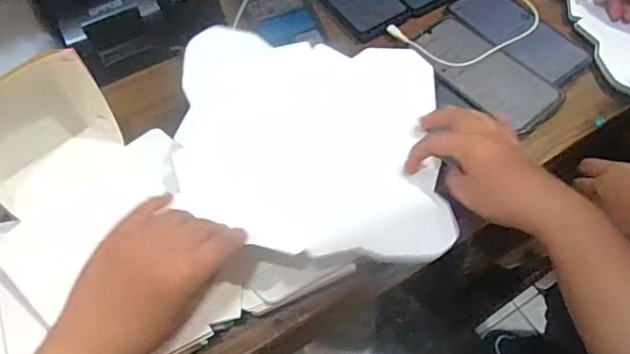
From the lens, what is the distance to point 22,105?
0.47 m

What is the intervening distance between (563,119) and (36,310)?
0.50 metres

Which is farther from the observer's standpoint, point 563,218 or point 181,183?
point 181,183

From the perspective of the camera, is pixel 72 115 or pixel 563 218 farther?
pixel 72 115

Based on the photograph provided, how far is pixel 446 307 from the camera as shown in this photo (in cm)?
114.1

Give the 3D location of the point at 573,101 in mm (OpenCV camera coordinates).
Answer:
(263, -77, 535)

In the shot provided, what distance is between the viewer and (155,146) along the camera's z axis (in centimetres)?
50.6

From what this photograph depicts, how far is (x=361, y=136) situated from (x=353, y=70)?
0.07 metres

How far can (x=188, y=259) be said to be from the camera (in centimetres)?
35.1

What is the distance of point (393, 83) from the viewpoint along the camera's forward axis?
1.716 feet

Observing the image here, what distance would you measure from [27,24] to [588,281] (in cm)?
60.5

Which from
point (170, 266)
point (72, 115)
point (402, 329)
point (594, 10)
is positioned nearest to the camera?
point (170, 266)

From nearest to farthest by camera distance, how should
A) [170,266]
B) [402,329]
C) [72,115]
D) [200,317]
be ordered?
[170,266] < [200,317] < [72,115] < [402,329]

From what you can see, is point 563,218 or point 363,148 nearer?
point 563,218

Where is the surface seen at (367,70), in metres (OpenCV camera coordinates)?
(0.052, -0.106, 0.527)

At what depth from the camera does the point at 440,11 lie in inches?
23.97

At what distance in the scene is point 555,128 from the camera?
0.52 metres

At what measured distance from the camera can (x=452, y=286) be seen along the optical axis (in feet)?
3.75

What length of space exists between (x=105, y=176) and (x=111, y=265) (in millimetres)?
173

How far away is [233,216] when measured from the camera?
0.49 metres

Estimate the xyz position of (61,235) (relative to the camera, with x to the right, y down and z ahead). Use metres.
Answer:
(-0.215, 0.050, 0.471)

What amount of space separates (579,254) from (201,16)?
42.3 centimetres

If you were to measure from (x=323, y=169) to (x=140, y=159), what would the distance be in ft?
0.56
